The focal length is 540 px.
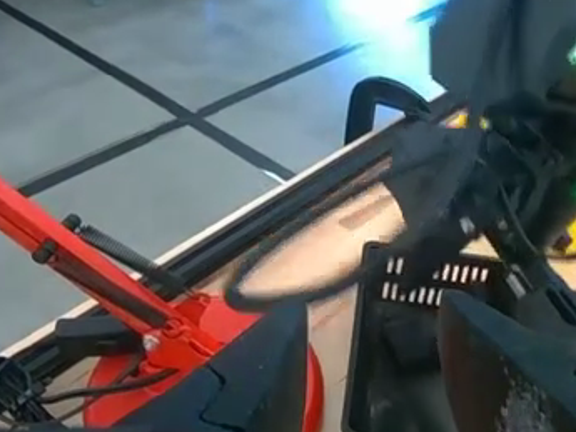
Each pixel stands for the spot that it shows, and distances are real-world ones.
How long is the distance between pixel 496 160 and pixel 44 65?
2835 mm

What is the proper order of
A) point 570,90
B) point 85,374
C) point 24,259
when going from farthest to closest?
point 24,259 → point 85,374 → point 570,90

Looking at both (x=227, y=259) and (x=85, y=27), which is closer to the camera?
(x=227, y=259)

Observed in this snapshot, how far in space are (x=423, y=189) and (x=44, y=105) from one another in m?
2.455

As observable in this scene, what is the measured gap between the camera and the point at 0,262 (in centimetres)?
167.5

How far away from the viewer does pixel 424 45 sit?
2.931 meters

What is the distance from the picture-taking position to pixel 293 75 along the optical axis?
2.645 metres

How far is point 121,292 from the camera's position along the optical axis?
0.283 m

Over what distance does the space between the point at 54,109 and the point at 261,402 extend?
2.555 meters

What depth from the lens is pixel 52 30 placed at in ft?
9.888

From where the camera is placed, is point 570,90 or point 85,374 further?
point 85,374

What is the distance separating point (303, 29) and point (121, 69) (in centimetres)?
104.6

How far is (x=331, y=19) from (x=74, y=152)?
1786mm

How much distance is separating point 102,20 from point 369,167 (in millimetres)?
2980

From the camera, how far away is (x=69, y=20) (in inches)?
122.17

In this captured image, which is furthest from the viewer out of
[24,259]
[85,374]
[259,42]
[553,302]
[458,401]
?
[259,42]

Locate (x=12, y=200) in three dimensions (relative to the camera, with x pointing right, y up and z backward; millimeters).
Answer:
(-133, 7, -271)

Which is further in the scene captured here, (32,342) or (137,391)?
(32,342)

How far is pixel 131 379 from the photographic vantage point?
0.318m

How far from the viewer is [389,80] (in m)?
0.608

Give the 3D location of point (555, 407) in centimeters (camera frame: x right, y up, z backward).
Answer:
(3.1, -2.2, -6.0)

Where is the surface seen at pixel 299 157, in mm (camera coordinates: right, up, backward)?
(49, 227, -2106)

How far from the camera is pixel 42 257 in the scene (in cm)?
27.4
